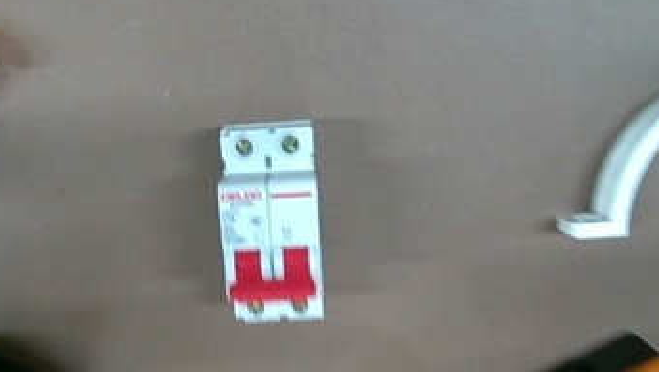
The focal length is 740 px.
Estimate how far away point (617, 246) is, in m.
0.323
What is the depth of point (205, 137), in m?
0.325
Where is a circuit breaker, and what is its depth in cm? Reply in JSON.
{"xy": [269, 188], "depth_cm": 26.7}
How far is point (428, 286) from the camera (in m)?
0.332
